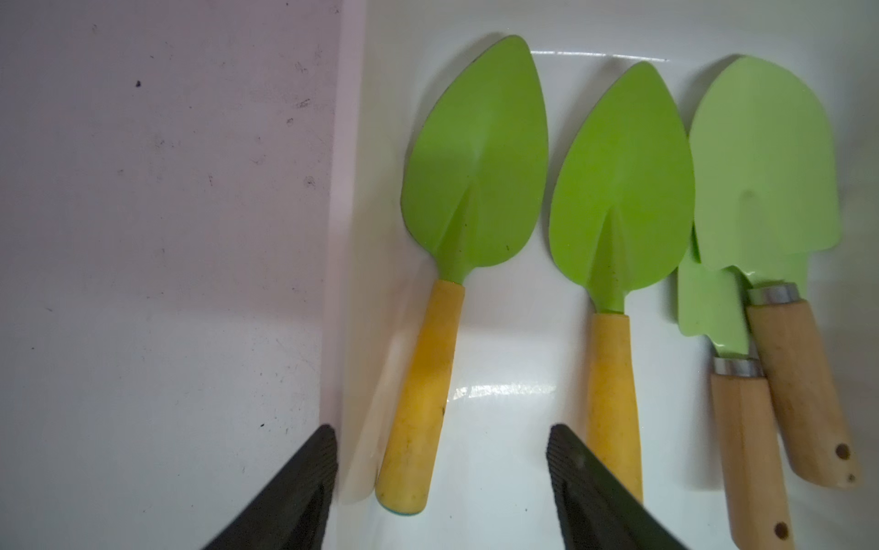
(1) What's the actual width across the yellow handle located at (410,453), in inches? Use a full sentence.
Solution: The yellow handle located at (410,453) is roughly 0.8 inches across.
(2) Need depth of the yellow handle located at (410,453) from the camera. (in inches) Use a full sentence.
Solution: Along the camera's viewing axis, the yellow handle located at (410,453) is 5.3 inches out.
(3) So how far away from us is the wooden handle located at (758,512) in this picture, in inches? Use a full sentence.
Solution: The camera is separated from the wooden handle located at (758,512) by 5.7 inches.
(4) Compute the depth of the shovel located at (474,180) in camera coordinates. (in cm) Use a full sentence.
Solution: In this image, the depth of the shovel located at (474,180) is roughly 15.3 centimeters.
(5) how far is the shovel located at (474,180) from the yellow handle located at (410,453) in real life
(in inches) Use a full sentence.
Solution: Between the yellow handle located at (410,453) and the shovel located at (474,180), the distance is 4.8 inches.
